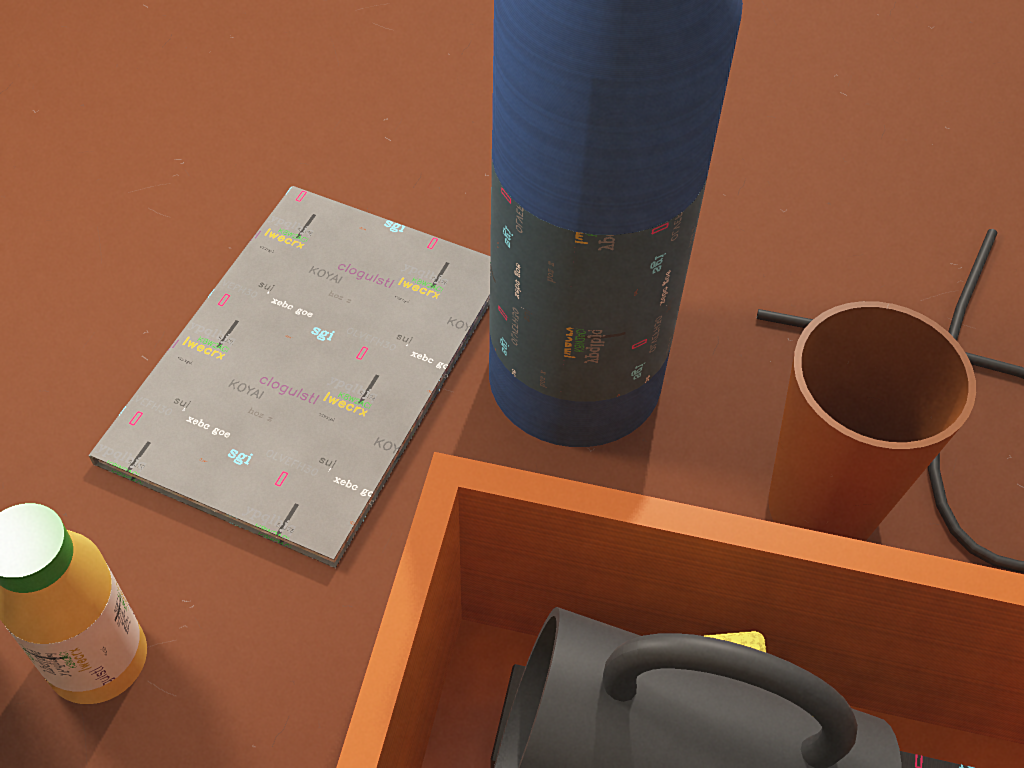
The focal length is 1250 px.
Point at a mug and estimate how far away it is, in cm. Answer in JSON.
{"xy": [678, 706], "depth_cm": 37.1}
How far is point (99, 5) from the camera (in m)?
0.79
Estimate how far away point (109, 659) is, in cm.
50.8
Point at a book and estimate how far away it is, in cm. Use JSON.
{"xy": [303, 374], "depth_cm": 61.8}
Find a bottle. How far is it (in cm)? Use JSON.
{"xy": [66, 607], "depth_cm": 46.7}
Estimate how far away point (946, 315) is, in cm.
66.0
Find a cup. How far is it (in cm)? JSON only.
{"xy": [873, 396], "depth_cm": 56.0}
